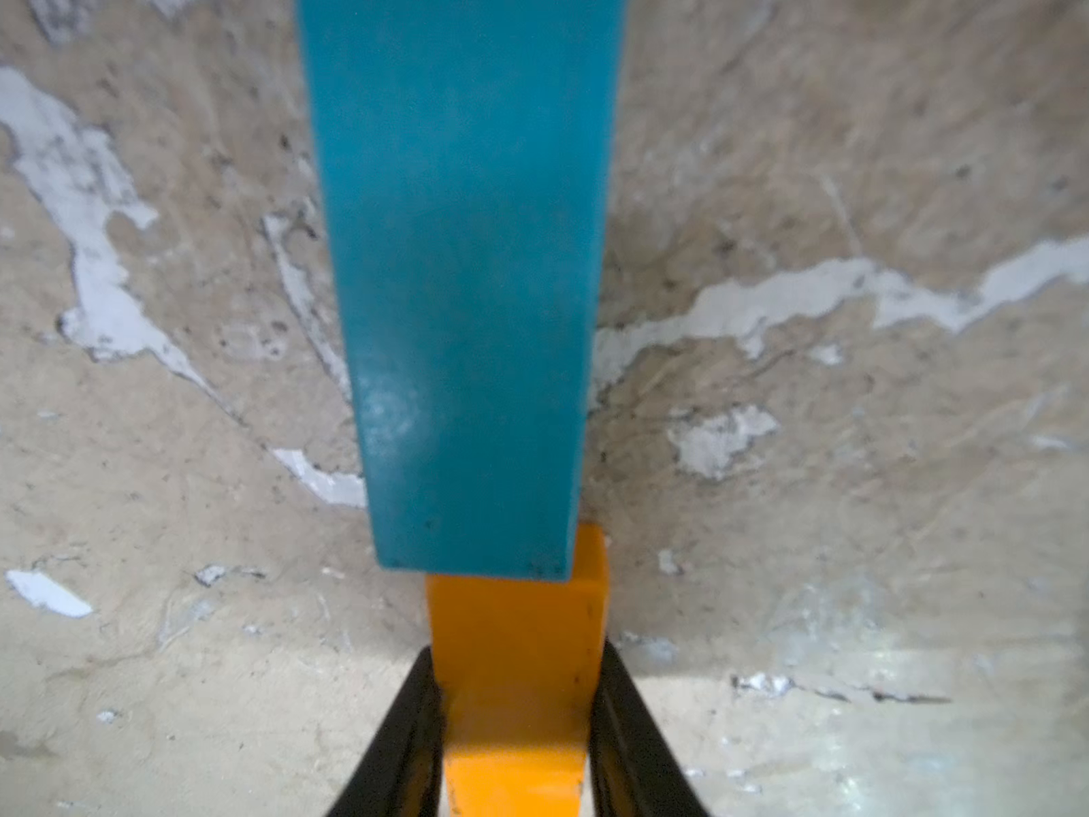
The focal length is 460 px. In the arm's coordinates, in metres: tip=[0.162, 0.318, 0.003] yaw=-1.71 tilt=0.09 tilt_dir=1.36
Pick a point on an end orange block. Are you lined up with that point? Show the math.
End orange block: at (516, 614)
Spot straight below the gripper: (514, 668)
Error right in the picture ~ 0.001 m
Error up in the picture ~ 0.027 m
Picture right, in the arm's axes = (cos(yaw), sin(yaw)) = (cos(-1.71), sin(-1.71)) = (-0.139, -0.990)
Picture up, in the arm's axes = (-sin(yaw), cos(yaw)) = (0.990, -0.139)
Move = error right * picture right + error up * picture up = 0.001 * (-0.139, -0.990) + 0.027 * (0.990, -0.139) = (0.027, -0.005) m
New position = tip + move = (0.162, 0.318) + (0.027, -0.005) = (0.189, 0.313) m
Distance to move = sqrt(0.027**2 + (-0.005)**2) = 0.027 m
Lined up (within 0.02 m)? 0.027 >= 0.02, so no
